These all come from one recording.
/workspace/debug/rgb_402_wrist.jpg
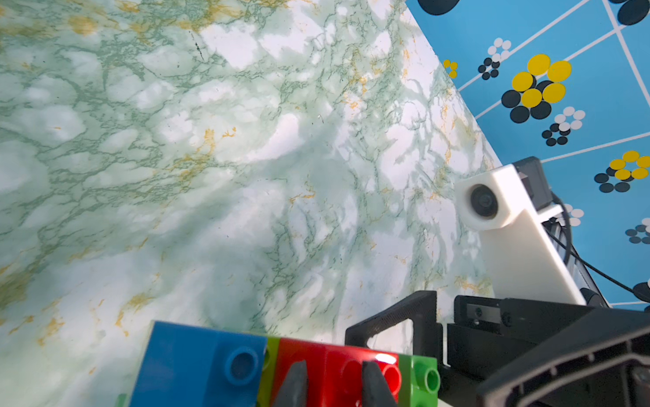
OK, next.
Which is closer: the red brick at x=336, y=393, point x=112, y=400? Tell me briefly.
That's the red brick at x=336, y=393.
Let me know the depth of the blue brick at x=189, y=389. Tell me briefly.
Looks like 8.2 centimetres.
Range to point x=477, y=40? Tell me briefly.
It's about 46.5 centimetres away.
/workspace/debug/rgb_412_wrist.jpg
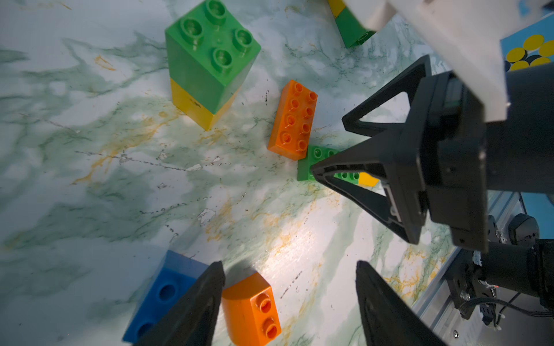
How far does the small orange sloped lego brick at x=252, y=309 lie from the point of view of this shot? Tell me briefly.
The small orange sloped lego brick at x=252, y=309 sits about 12.9 centimetres away.
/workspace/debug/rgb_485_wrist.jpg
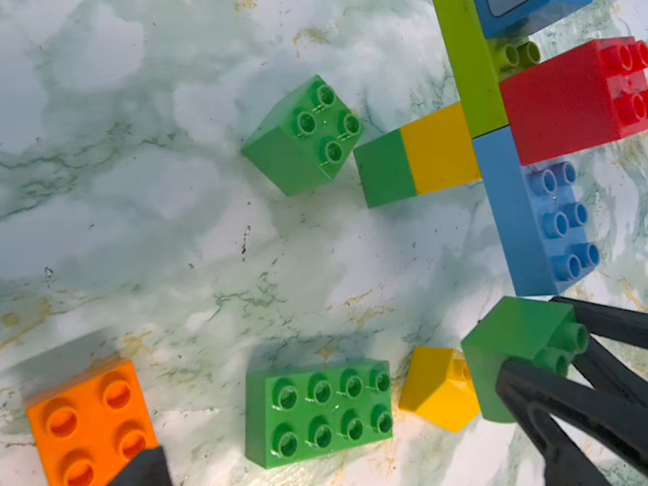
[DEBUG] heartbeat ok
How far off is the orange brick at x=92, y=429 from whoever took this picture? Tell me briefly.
16.7 centimetres or so.
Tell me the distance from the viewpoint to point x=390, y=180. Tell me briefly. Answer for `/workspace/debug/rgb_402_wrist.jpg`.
The camera is 32.2 centimetres from point x=390, y=180.
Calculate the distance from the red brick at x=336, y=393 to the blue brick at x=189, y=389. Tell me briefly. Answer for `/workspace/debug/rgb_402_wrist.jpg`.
Looks like 4.4 centimetres.
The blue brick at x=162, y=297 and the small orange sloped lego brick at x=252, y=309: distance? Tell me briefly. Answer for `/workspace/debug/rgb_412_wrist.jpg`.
Roughly 5.7 centimetres.
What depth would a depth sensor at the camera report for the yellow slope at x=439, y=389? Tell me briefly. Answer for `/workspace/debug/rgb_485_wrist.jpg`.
Around 24.3 centimetres.
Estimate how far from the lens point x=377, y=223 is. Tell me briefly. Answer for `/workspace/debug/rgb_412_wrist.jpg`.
Point x=377, y=223 sits about 23.5 centimetres away.
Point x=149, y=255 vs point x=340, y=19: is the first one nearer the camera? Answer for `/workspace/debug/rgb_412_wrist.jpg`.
yes
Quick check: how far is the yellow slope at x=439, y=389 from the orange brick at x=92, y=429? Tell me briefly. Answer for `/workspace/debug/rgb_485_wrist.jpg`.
Somewhere around 15.1 centimetres.
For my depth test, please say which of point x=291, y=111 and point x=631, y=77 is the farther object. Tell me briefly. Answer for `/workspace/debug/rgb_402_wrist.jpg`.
Probably point x=631, y=77.
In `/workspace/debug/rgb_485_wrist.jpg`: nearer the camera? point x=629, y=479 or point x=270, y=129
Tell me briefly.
Point x=270, y=129 is closest.
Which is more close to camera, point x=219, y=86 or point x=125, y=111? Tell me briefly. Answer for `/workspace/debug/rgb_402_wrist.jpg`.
It looks like point x=125, y=111 is nearer.
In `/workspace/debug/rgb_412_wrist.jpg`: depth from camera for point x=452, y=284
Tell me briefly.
Around 28.6 centimetres.
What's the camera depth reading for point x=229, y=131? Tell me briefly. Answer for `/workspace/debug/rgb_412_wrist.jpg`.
Point x=229, y=131 sits about 16.6 centimetres away.
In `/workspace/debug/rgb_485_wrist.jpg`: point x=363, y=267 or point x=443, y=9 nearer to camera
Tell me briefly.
Looks like point x=443, y=9.
